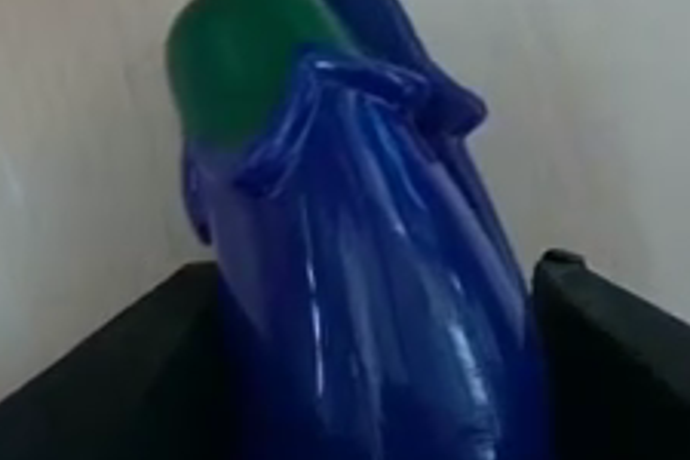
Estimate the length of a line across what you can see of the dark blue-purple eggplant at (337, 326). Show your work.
Real size: about 2.5 cm
Edge pixels: (228, 335), (528, 312)
Size in the image = sqrt((528 - 228)^2 + (335 - 312)^2) = 301 px
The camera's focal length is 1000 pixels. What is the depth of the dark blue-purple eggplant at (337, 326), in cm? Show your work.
Distance = focal length * real size / size in the image = 1000 * 2.5 / 301 = 8.3 cm
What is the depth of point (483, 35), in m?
0.115
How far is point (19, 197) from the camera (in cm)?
10.8
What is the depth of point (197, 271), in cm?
10.5
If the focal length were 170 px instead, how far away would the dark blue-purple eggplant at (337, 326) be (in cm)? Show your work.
Distance = focal length * real size / size in the image = 170 * 2.5 / 301 = 1.4 cm
